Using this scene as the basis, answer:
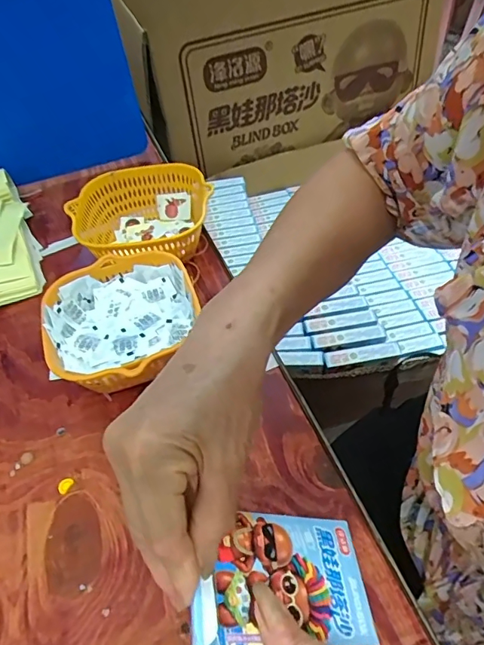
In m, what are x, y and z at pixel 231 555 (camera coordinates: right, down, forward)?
(-0.006, 0.122, 0.245)

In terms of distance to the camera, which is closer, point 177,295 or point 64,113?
point 177,295

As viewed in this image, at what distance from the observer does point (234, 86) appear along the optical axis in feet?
2.55

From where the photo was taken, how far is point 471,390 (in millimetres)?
235

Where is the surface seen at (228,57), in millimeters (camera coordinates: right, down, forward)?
(-21, -419, 744)

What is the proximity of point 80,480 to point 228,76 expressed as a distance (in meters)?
0.66

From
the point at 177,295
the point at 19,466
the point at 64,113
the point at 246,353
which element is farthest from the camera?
the point at 64,113

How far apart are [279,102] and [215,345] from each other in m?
0.71

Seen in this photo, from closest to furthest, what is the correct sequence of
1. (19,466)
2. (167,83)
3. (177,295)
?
(19,466), (177,295), (167,83)

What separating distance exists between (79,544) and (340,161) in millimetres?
344

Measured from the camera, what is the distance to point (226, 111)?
794mm

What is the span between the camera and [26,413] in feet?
1.42

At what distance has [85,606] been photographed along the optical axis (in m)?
0.33

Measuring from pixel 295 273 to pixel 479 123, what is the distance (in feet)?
0.40

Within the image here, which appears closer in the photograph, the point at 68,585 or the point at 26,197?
the point at 68,585

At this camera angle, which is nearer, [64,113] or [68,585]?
[68,585]

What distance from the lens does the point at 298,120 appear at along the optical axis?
86.0 centimetres

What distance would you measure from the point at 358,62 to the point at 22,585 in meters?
0.91

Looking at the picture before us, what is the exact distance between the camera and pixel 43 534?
1.174 feet

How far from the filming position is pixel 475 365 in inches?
8.92

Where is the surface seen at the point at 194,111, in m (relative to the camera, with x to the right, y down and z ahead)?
(-0.078, -0.344, 0.767)

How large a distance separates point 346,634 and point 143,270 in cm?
35.3

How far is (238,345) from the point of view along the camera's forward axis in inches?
9.48
